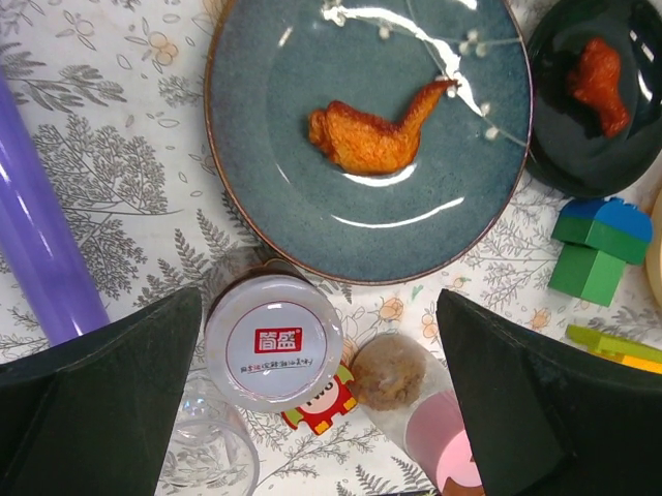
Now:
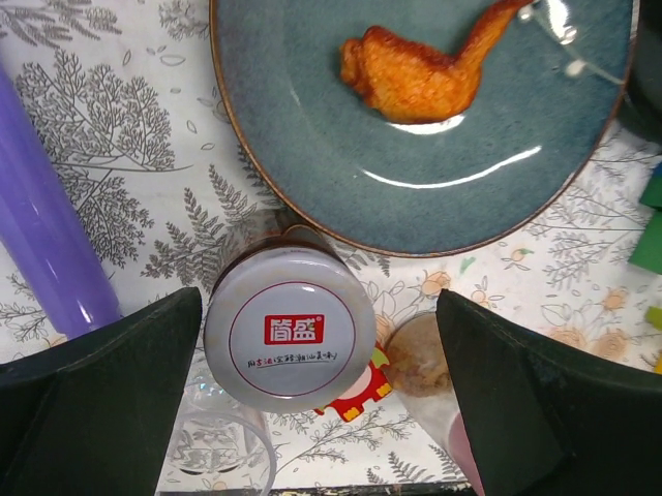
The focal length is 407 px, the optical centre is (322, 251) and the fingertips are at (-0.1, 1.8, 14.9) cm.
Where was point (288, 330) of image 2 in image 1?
[273, 340]
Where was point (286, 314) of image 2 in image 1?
[272, 327]
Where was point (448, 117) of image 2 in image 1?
[395, 170]
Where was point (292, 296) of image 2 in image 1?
[276, 312]
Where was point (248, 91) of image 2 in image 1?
[234, 150]
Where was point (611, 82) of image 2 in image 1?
[519, 144]
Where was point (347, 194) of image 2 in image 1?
[315, 233]
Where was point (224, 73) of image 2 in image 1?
[215, 136]
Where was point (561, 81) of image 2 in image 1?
[482, 142]
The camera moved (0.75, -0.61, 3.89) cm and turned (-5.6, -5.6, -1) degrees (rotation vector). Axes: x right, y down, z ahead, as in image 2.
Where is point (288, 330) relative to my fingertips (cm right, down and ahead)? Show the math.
Match in image 1: (273, 340)
Lens distortion: small
Without the rotation = (273, 340) rotated by (5.6, 5.6, 1) degrees = (312, 298)
Shift in y = 298 - 330 = -32 px
Pixels from centre = 298 - 251 = 47 px
Depth = (focal length * move down - pixels from centre * move ahead) / shift = (407 * (-0.61) - 47 * 3.89) / (-32) = (-248.27 - 182.83) / (-32) = -431.1 / (-32) = 13.5 cm
Right of the camera = (x - centre x) * depth / focal length = (288 - 322) * 13.5 / 407 = -1.1 cm
Down from the camera = (y - centre y) * depth / focal length = (330 - 251) * 13.5 / 407 = 2.6 cm
From the fingertips = (right, down, depth) - fingertips = (-1.1, 2.6, 13.5) - (-0.1, 1.8, 14.9) = (-1.0, 0.8, -1.4) cm
Would the fingertips close on that exact spot? yes
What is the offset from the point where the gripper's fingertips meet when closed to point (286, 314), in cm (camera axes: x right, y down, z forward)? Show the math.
Match in image 1: (272, 327)
Lens distortion: small
Without the rotation = (272, 327) rotated by (5.6, 5.6, 1) degrees = (312, 285)
Shift in y = 285 - 314 = -29 px
Pixels from centre = 285 - 251 = 34 px
Depth = (focal length * move down - pixels from centre * move ahead) / shift = (407 * (-0.61) - 34 * 3.89) / (-29) = (-248.27 - 132.26) / (-29) = -380.53 / (-29) = 13.1 cm
Right of the camera = (x - centre x) * depth / focal length = (286 - 322) * 13.1 / 407 = -1.2 cm
Down from the camera = (y - centre y) * depth / focal length = (314 - 251) * 13.1 / 407 = 2.0 cm
From the fingertips = (right, down, depth) - fingertips = (-1.2, 2.0, 13.1) - (-0.1, 1.8, 14.9) = (-1.1, 0.2, -1.8) cm
Would the fingertips close on that exact spot? maybe
